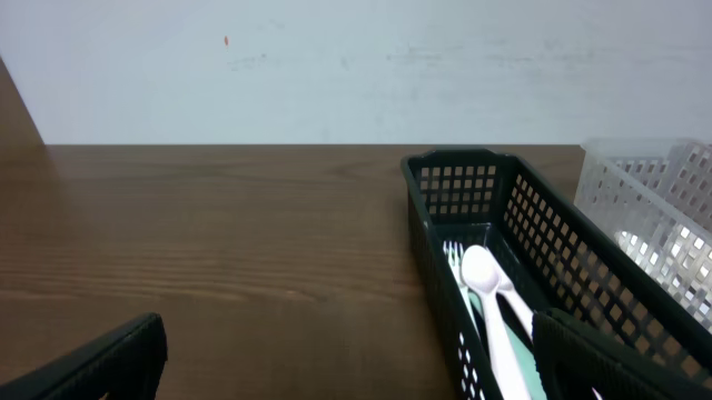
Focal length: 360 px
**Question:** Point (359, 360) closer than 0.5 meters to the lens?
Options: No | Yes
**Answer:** Yes

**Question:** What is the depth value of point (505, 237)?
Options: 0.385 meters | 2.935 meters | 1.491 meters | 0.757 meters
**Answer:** 0.385 meters

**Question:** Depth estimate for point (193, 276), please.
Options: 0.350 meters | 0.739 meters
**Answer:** 0.350 meters

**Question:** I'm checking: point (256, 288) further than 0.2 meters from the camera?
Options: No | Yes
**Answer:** Yes

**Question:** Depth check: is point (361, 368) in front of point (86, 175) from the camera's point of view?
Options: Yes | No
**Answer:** Yes

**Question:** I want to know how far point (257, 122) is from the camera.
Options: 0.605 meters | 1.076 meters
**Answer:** 0.605 meters

